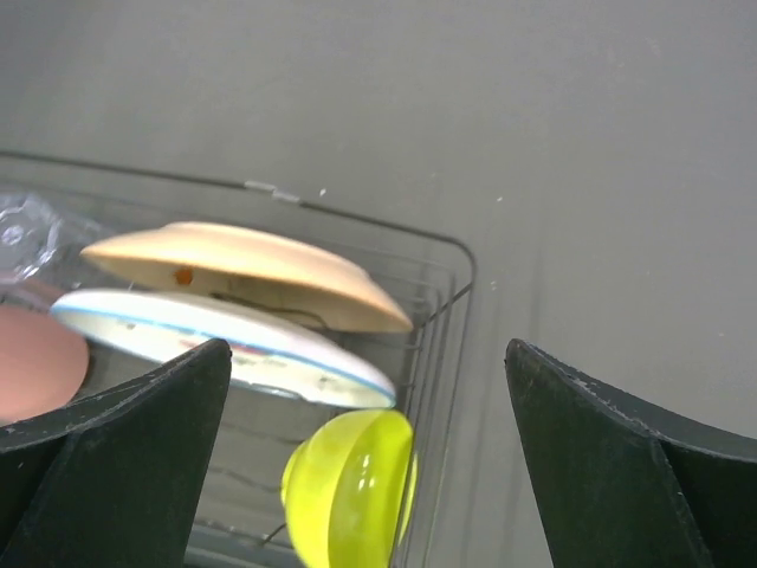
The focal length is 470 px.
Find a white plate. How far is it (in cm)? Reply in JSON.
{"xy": [314, 360], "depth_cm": 21.1}
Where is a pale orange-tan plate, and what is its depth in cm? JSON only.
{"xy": [206, 253], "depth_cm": 20.9}
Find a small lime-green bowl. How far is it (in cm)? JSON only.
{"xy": [335, 470], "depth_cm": 26.5}
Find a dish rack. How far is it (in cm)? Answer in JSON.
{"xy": [424, 269], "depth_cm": 42.1}
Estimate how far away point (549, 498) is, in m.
0.11
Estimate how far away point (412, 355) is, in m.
0.40
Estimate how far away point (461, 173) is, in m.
0.45
